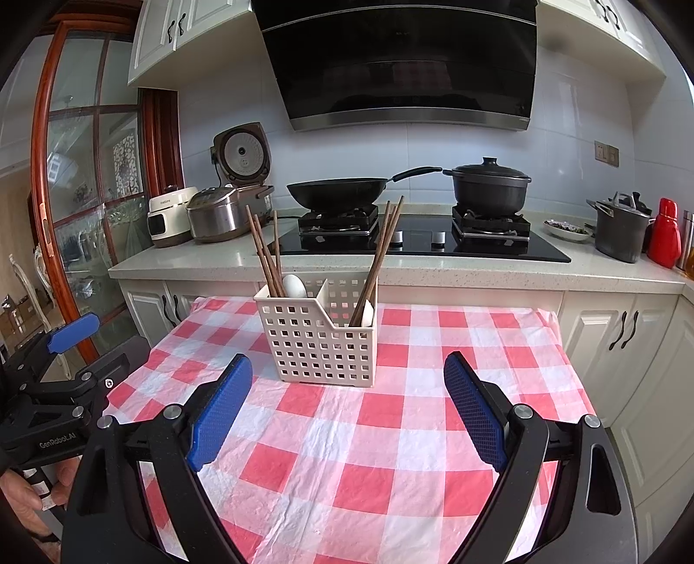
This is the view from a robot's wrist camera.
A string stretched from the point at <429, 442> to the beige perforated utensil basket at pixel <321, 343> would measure 185 mm.
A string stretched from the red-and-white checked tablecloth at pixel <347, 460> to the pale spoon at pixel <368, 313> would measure 177 mm.
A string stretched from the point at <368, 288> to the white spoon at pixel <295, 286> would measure 105 mm.
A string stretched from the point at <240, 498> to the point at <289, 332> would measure 221 mm.
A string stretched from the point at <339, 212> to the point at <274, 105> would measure 680 mm.
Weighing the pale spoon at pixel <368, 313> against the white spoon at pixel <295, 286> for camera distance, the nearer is the pale spoon.
